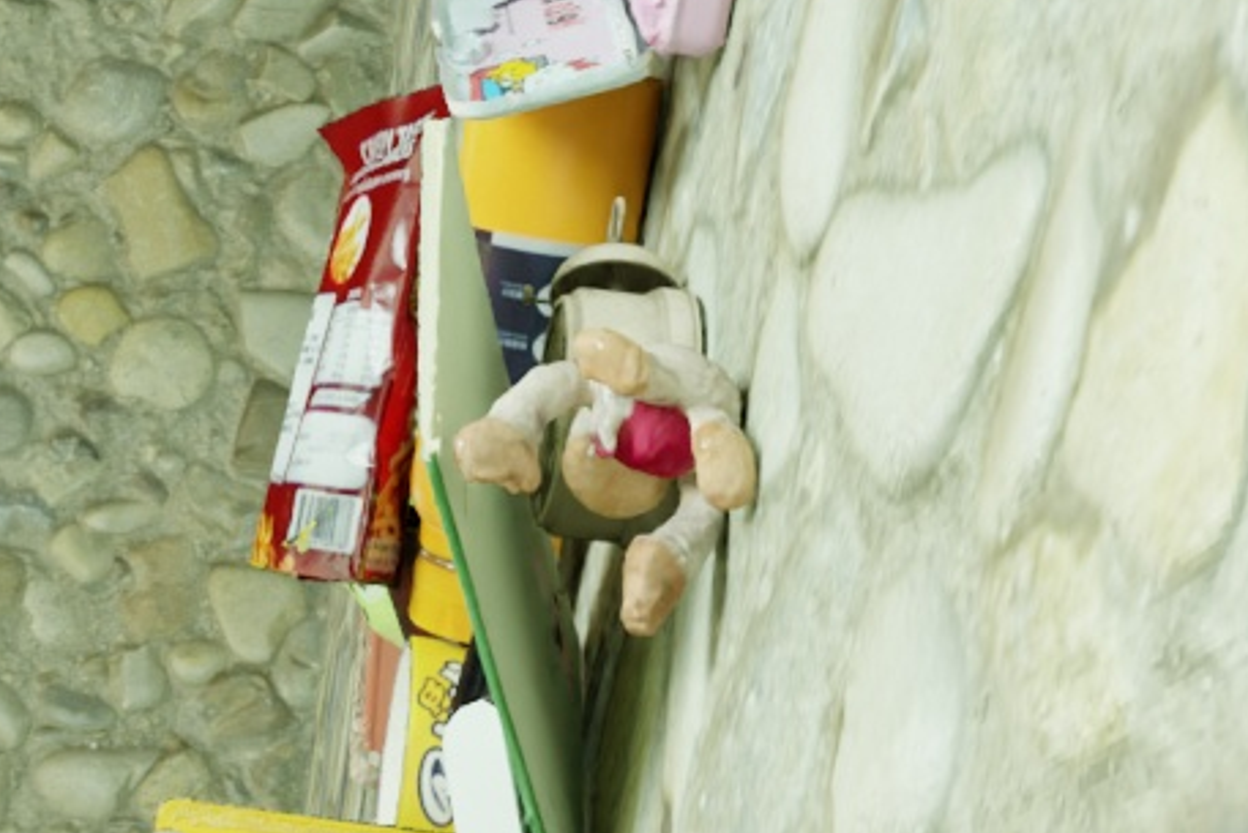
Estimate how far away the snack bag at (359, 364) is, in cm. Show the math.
Edges: (407, 93), (328, 583)
Physical size: about 21.0 cm
Apparent size = sqrt((407 - 328)^2 + (583 - 93)^2) = 496 px
Focal length: about 2510 px
Depth = focal length * physical size / apparent size = 2510 * 21.0 / 496 = 106.3 cm
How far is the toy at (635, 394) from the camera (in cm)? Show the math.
Edges: (460, 429), (664, 625)
Physical size: about 8.6 cm
Apparent size = sqrt((664 - 460)^2 + (625 - 429)^2) = 283 px
Depth = focal length * physical size / apparent size = 2510 * 8.6 / 283 = 76.3 cm
